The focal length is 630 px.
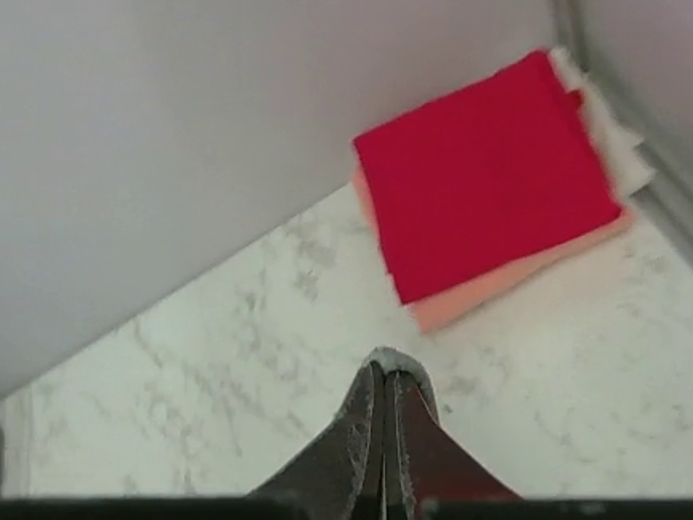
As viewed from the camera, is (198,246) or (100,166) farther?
(198,246)

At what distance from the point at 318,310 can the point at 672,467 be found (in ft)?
1.372

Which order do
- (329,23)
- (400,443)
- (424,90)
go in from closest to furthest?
(400,443), (329,23), (424,90)

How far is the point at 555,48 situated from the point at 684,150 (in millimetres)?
197

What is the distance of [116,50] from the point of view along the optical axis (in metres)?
0.617

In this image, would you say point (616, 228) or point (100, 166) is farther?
point (100, 166)

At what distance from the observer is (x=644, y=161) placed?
2.191ft

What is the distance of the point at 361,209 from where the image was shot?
2.643 feet

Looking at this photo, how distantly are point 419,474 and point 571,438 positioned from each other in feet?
1.745

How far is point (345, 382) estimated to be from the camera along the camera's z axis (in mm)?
693

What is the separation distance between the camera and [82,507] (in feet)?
0.111

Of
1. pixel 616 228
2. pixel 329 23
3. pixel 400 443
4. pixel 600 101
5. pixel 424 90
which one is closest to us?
pixel 400 443

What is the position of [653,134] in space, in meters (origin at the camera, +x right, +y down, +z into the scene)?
(0.345, -0.142, 0.686)

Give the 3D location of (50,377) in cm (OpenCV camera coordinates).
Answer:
(-41.9, 16.9, 91.2)

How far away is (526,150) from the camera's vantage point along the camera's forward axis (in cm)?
62.7

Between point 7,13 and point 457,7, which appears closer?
point 7,13

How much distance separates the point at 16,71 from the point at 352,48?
12.79 inches

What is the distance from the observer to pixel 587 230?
57.1cm

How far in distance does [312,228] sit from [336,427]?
72.9 cm

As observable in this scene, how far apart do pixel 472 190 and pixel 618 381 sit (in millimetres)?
233

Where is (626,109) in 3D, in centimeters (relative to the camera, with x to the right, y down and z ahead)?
(33.0, -17.7, 72.4)

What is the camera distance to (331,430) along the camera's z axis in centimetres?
10.3

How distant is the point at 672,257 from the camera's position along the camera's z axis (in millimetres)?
598
